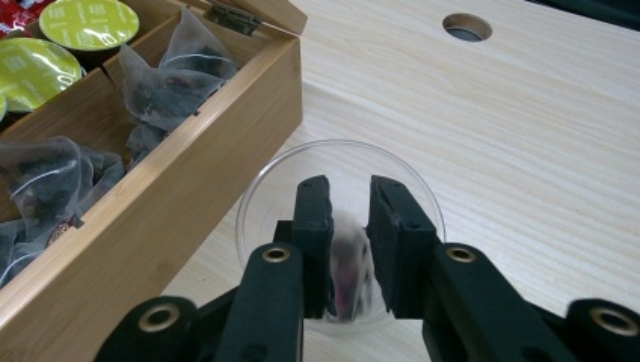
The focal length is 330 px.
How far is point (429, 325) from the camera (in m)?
0.07
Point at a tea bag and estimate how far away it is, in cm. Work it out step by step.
Pixel: (196, 53)
Edges: (172, 37), (236, 64)
Span in pixels = √((236 − 172)² + (64 − 37)²) = 69 px
Real span ≈ 4.0 cm
Distance from the camera = focal length × real span ÷ span in pixels = 330 × 4.0 ÷ 69 = 19.1 cm
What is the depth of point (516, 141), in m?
0.26
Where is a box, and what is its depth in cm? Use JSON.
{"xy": [107, 267], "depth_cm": 14.1}
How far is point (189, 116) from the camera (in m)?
0.16
